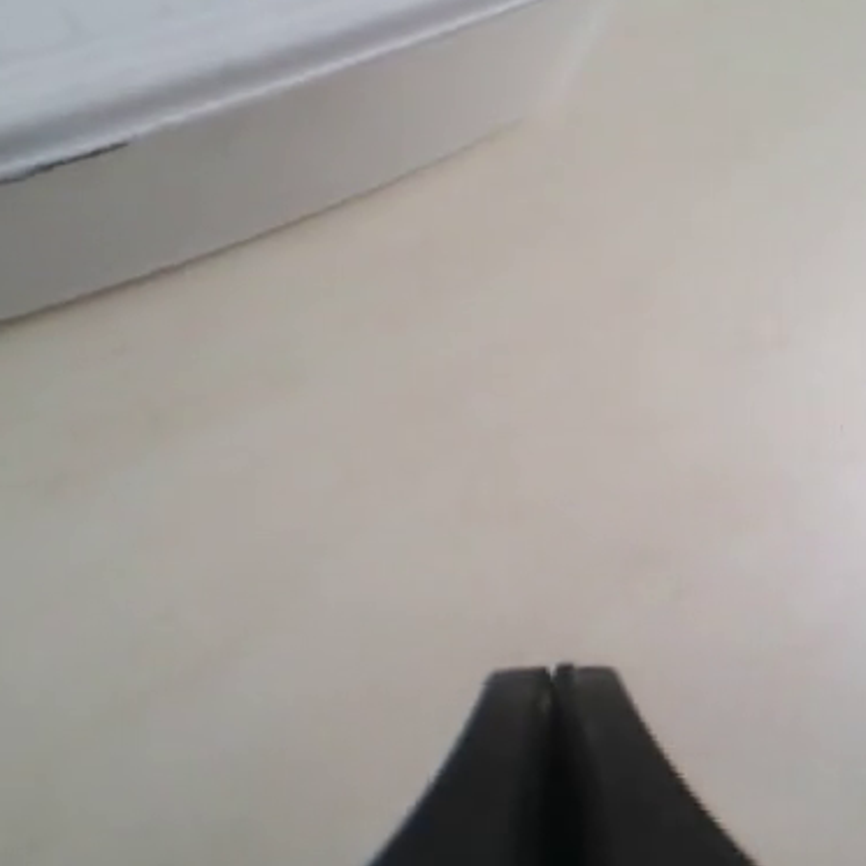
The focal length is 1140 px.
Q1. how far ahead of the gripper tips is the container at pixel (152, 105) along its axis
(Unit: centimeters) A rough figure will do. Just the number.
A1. 10

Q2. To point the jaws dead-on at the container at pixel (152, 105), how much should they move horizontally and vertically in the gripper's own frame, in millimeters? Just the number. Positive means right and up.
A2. (-66, 58)

